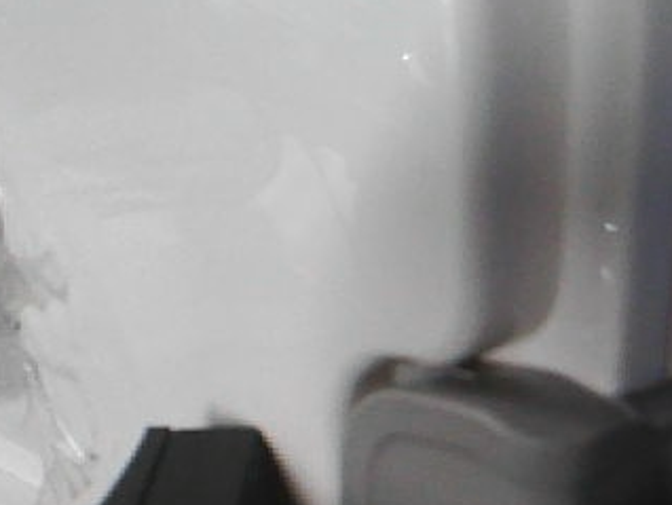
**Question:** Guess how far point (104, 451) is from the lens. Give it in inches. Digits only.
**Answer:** 6.1

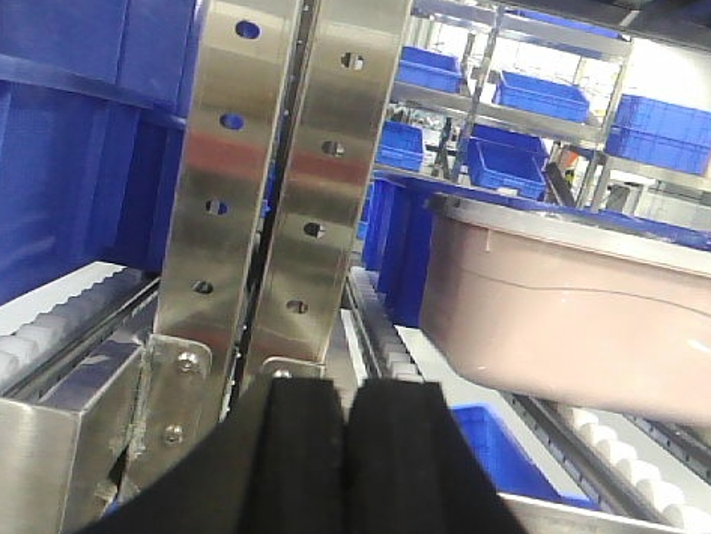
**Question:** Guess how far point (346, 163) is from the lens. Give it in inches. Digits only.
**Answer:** 17.0

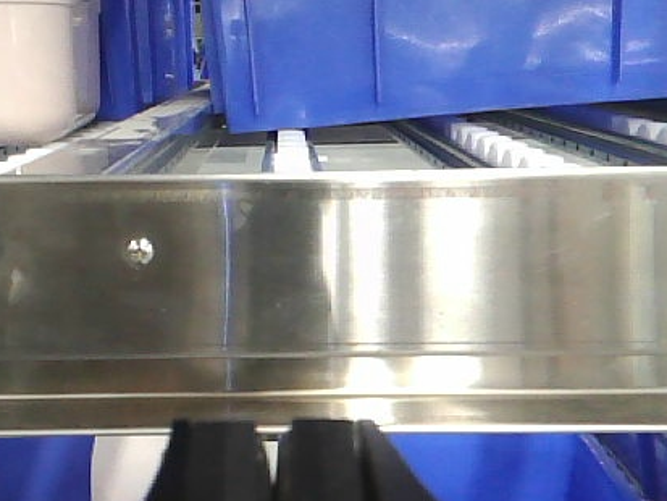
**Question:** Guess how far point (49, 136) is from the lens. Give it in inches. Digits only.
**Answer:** 21.0

